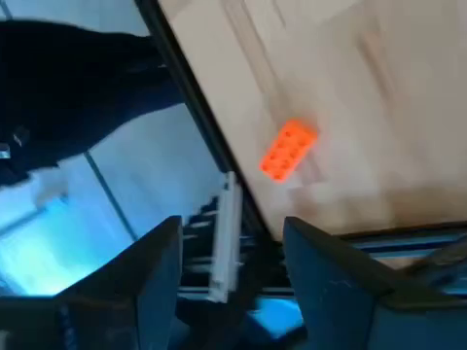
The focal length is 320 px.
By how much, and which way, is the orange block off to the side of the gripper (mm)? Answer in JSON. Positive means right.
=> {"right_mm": 70}
